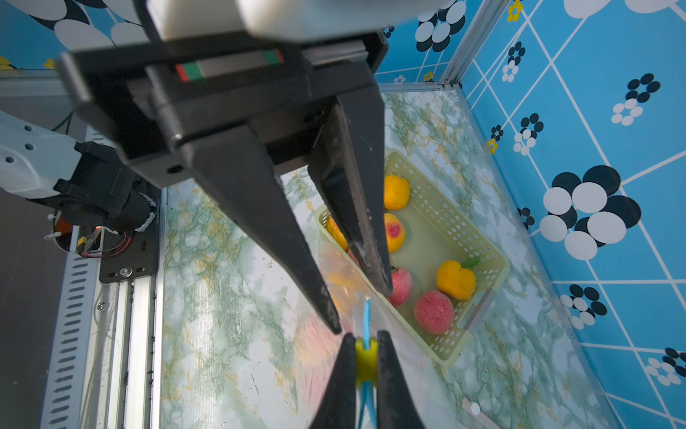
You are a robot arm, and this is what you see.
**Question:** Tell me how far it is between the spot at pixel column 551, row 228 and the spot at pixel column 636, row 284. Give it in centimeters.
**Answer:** 15 cm

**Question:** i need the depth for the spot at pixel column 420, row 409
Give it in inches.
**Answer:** 15 in

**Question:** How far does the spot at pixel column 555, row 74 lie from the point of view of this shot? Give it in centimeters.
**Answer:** 47 cm

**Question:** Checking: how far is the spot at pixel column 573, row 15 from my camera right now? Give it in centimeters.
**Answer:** 43 cm

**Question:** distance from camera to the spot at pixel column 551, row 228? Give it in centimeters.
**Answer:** 52 cm

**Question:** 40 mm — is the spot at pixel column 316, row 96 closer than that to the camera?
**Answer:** no

